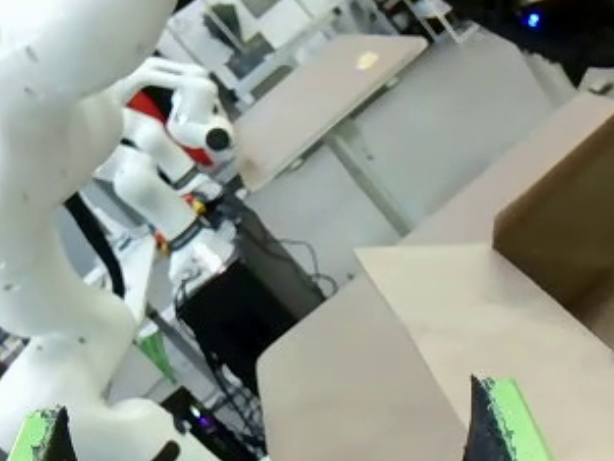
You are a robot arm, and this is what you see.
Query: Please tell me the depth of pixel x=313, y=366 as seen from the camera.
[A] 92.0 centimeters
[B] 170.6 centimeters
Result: A
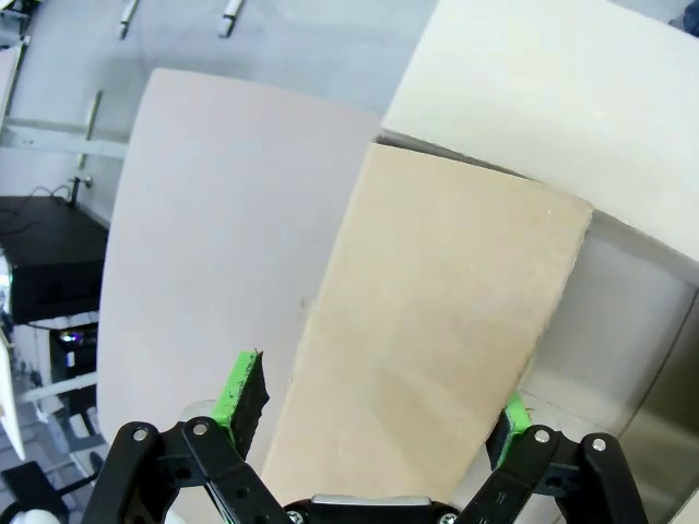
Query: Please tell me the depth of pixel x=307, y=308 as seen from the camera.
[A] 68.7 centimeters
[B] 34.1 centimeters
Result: B
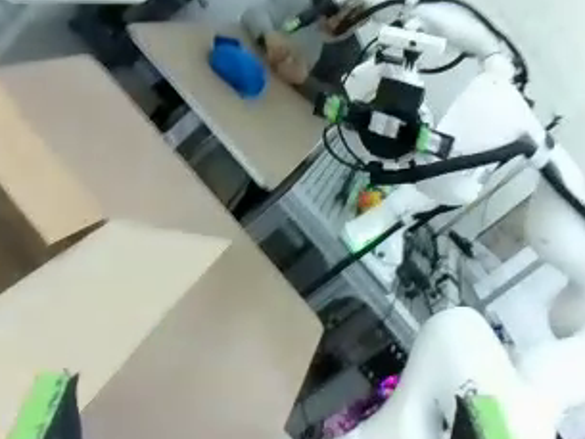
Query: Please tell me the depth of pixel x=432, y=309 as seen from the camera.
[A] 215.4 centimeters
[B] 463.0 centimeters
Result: A
